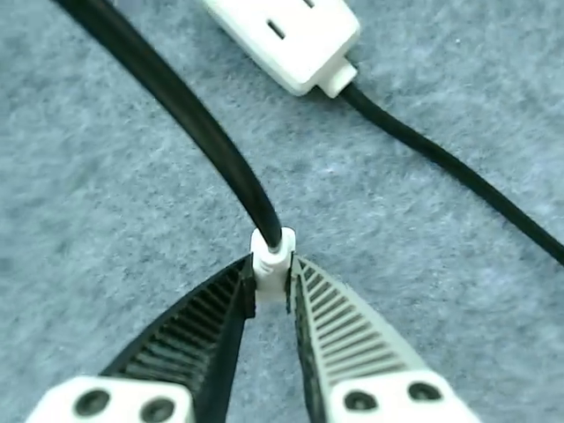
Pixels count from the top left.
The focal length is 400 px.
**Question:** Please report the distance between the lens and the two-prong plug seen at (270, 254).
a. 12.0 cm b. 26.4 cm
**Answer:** a.

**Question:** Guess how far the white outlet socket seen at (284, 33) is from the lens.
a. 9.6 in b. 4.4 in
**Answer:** b.

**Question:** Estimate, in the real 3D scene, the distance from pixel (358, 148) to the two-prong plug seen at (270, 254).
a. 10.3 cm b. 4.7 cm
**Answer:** b.

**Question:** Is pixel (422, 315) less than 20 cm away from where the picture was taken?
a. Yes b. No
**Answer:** a.

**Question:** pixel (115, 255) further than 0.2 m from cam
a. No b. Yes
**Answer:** a.

